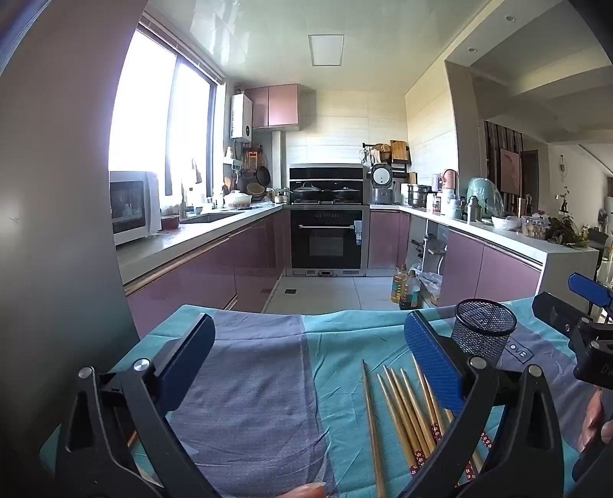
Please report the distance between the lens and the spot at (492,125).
Approximately 249.0 cm.

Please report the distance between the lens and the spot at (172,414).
Approximately 18.4 cm.

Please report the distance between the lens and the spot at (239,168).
Approximately 251.1 cm.

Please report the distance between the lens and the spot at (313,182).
Approximately 274.5 cm.

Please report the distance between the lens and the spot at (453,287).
Approximately 125.5 cm.

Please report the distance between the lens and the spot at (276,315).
Approximately 43.9 cm.

